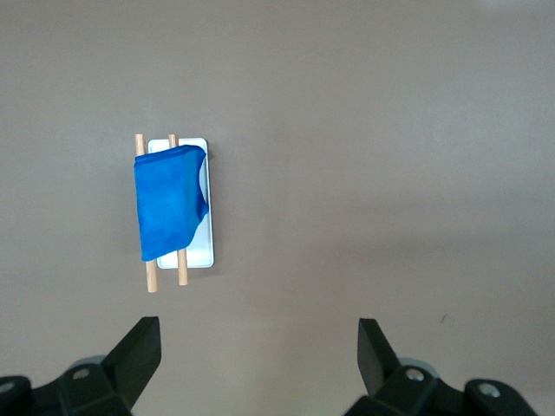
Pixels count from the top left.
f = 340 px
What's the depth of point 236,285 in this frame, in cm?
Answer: 64.6cm
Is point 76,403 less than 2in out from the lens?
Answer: nope
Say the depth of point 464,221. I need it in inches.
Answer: 24.9in
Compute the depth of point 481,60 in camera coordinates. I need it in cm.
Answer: 59.9cm
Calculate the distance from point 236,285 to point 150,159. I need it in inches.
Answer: 11.4in
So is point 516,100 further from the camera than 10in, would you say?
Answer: yep
